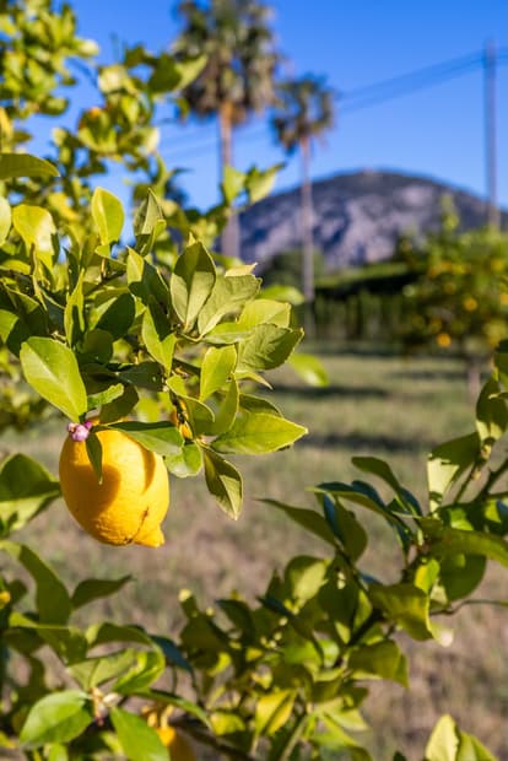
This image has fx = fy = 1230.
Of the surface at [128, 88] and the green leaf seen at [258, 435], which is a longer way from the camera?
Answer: surface at [128, 88]
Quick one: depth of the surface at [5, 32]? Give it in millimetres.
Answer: 1092
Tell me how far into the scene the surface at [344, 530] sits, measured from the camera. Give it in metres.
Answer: 0.933
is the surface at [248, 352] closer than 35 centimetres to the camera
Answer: No
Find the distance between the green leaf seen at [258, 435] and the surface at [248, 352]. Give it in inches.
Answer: 2.3
